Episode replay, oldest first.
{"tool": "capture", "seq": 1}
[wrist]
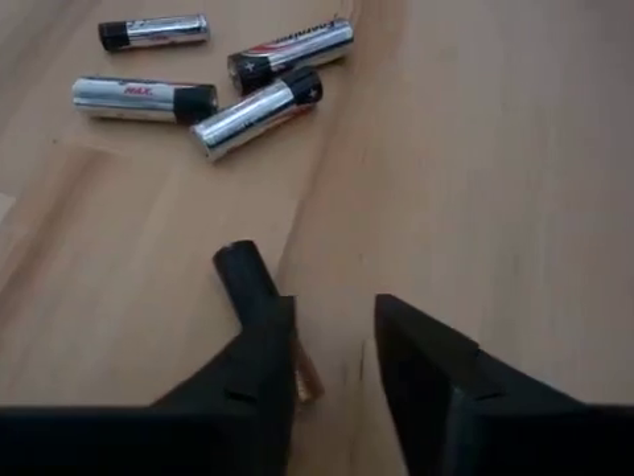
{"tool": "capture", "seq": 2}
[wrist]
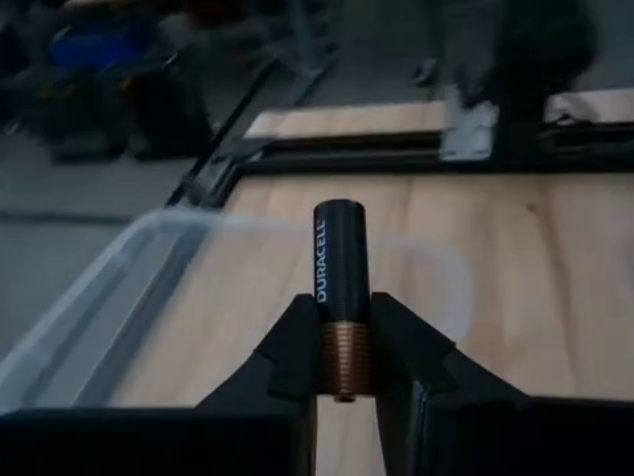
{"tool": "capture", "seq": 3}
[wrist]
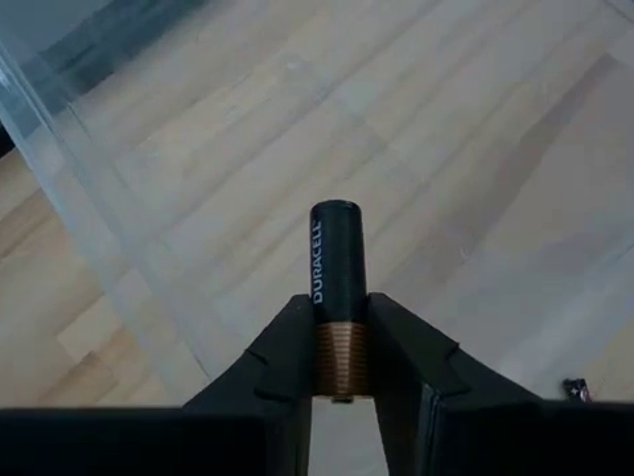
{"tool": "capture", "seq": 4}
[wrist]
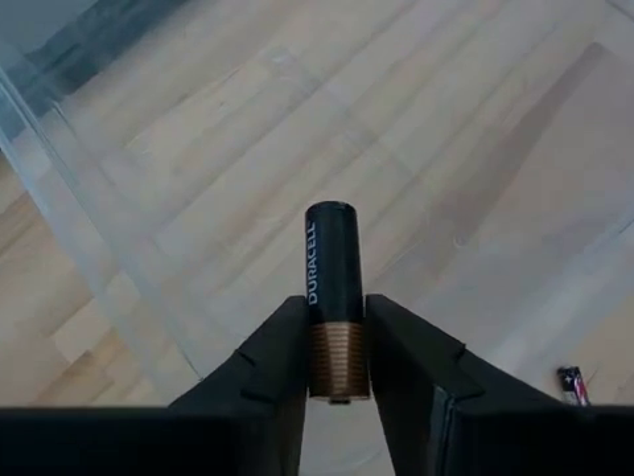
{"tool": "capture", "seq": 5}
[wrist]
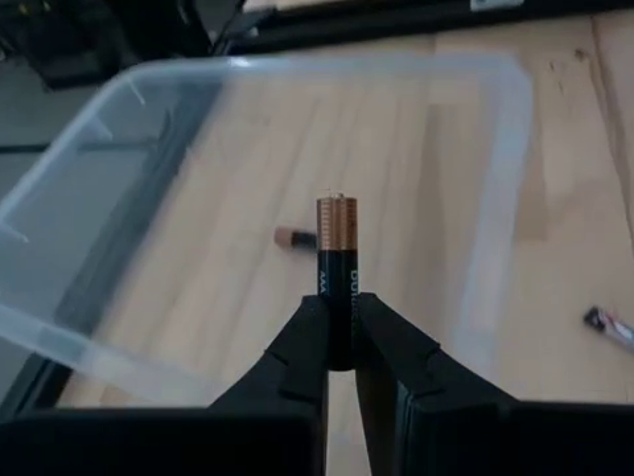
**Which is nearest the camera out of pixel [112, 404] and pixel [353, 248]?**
Should be pixel [353, 248].

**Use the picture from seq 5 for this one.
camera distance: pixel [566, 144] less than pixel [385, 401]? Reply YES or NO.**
NO

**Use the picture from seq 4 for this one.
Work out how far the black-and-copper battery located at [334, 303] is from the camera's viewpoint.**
0.10 m from the camera.

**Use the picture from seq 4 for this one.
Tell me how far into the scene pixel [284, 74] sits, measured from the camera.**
Approximately 0.30 m.

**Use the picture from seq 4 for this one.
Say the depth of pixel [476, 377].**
Its depth is about 0.07 m.

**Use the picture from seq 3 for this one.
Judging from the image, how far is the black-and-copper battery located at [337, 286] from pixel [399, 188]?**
~0.19 m

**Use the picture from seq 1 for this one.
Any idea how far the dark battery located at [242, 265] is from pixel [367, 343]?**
0.04 m or so.

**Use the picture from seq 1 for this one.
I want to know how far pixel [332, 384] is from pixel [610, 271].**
Around 0.10 m, point to point.

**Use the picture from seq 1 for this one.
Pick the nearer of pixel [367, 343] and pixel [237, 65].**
Pretty sure it's pixel [367, 343].

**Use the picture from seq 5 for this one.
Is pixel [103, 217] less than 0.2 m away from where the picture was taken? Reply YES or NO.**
NO

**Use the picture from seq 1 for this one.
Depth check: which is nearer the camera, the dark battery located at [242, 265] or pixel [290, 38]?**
The dark battery located at [242, 265] sits closer.

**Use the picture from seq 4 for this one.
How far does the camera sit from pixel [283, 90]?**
0.30 m or so.

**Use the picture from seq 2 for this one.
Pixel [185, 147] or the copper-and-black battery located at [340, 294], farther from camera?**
I think pixel [185, 147].

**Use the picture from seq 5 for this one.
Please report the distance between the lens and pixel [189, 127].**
About 0.48 m.

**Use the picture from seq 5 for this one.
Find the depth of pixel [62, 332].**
About 0.17 m.

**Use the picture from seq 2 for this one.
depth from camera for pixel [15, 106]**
Its depth is about 2.52 m.

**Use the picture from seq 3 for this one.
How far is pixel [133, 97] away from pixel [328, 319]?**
Close to 0.27 m.

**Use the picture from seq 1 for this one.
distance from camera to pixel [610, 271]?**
Depth: 0.14 m.

